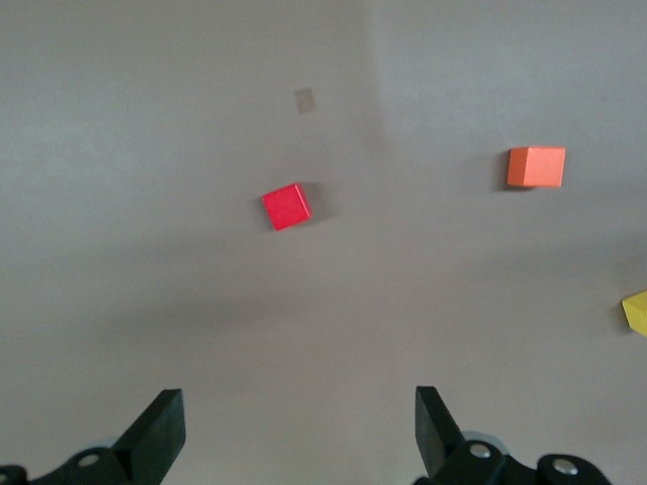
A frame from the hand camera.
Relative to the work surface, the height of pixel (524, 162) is 3.9 cm.
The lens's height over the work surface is 54.1 cm.
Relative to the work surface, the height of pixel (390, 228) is 0.0 cm.
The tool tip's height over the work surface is 39.4 cm.
